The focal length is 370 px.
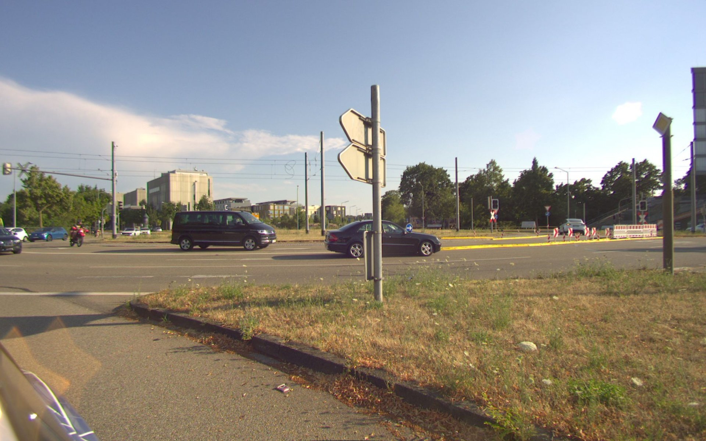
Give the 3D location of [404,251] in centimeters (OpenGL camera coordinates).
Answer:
(223, -124, -1432)

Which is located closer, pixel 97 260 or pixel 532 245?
pixel 97 260

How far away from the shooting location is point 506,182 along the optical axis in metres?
68.1

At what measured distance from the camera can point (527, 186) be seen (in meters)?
63.4

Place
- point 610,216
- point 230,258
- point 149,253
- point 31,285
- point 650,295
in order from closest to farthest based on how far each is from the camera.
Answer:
point 650,295
point 31,285
point 230,258
point 149,253
point 610,216

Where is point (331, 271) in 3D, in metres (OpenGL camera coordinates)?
(-0.47, -1.46, -10.62)

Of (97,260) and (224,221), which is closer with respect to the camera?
(97,260)

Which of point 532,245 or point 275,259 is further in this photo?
point 532,245

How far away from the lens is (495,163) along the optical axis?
7082cm

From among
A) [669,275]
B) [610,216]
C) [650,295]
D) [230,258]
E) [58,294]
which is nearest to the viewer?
[650,295]

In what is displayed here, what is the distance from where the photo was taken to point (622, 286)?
6523 mm

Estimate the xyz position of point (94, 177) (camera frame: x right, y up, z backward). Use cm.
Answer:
(-2248, 358, -3258)

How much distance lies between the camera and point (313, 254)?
49.2 ft

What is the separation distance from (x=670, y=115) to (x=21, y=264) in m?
20.4

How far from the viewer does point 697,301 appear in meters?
5.43

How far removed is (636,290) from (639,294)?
46 centimetres

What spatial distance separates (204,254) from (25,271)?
19.4 ft

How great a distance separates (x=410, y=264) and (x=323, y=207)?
76.4 ft

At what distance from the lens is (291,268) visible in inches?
433

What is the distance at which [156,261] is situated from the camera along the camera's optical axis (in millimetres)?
13452

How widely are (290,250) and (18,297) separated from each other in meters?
10.5

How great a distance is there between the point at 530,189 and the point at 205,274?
63745mm

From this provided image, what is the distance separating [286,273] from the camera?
33.1 feet
